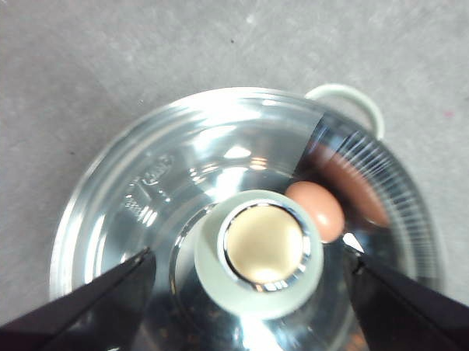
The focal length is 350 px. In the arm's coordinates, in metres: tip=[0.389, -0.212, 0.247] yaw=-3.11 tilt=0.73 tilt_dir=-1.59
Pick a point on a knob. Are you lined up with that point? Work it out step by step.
Knob: pixel (263, 251)
Going straight down, the gripper lands at: (245, 272)
Error right in the image ~ 0.008 m
Error up in the image ~ 0.010 m
Image right, in the arm's axes = (cos(yaw), sin(yaw)) = (cos(-3.11), sin(-3.11)) = (-1.000, -0.032)
Image up, in the arm's axes = (-sin(yaw), cos(yaw)) = (0.032, -1.000)
Move = error right * image right + error up * image up = 0.008 * (-1.000, -0.032) + 0.010 * (0.032, -1.000) = (-0.008, -0.010) m
Target = tip + move = (0.389, -0.212) + (-0.008, -0.010) = (0.381, -0.222) m
Length of the move = sqrt((-0.008)**2 + (-0.010)**2) = 0.013 m
Lined up (within 0.02 m)? 0.013 < 0.02, so yes
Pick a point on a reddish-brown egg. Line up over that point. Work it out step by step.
Reddish-brown egg: pixel (317, 208)
Going straight down, the gripper lands at: (245, 272)
Error right in the image ~ 0.062 m
Error up in the image ~ 0.064 m
Image right, in the arm's axes = (cos(yaw), sin(yaw)) = (cos(-3.11), sin(-3.11)) = (-1.000, -0.032)
Image up, in the arm's axes = (-sin(yaw), cos(yaw)) = (0.032, -1.000)
Move = error right * image right + error up * image up = 0.062 * (-1.000, -0.032) + 0.064 * (0.032, -1.000) = (-0.060, -0.066) m
Target = tip + move = (0.389, -0.212) + (-0.060, -0.066) = (0.329, -0.278) m
Length of the move = sqrt((-0.060)**2 + (-0.066)**2) = 0.089 m
Already lined up (within 0.02 m)? 0.089 >= 0.02, so no
